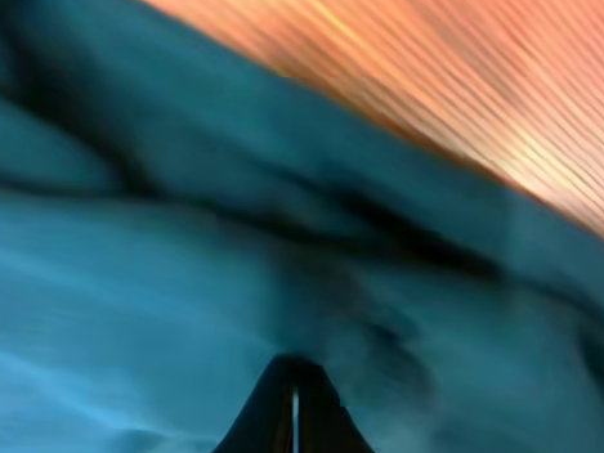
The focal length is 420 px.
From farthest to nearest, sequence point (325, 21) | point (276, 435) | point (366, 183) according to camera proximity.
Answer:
point (366, 183) → point (325, 21) → point (276, 435)

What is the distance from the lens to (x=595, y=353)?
0.159 m

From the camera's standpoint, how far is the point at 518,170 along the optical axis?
5.12 inches

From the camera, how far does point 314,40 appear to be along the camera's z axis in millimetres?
105

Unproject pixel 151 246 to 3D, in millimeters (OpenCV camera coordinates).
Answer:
(-39, 5, 108)

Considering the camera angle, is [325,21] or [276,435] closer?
[276,435]

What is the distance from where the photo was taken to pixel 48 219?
10.6 cm

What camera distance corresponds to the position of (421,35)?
0.350 feet

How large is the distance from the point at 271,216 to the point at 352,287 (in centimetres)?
3.2

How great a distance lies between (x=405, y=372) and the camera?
0.139m

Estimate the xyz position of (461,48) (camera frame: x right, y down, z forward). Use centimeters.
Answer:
(4.2, -4.7, 10.9)

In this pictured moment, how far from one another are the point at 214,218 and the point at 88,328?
0.150 feet

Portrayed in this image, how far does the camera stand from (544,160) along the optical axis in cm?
12.9

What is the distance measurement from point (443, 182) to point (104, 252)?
0.098m

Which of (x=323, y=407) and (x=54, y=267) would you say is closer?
(x=323, y=407)

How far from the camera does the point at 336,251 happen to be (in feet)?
0.416

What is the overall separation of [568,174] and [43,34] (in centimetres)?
15.3

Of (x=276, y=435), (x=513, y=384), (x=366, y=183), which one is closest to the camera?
(x=276, y=435)

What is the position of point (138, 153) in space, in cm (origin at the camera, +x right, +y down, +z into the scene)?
(-4.3, -1.9, 11.0)

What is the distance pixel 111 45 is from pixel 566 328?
0.169 m

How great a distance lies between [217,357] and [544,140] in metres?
0.116

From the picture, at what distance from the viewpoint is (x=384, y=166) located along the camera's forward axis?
12.2 cm

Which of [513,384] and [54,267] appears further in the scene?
[513,384]
